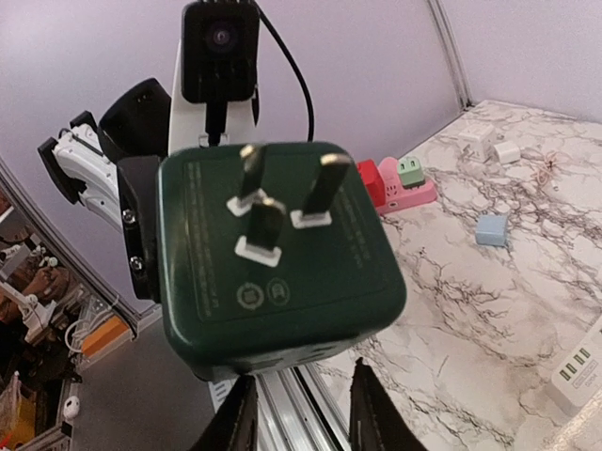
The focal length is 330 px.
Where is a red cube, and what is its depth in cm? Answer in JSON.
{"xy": [372, 174], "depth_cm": 51.7}
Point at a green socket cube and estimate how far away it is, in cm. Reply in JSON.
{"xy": [410, 173], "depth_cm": 50.3}
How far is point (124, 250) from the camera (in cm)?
62.4
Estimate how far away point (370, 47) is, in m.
0.66
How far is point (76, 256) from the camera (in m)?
0.58
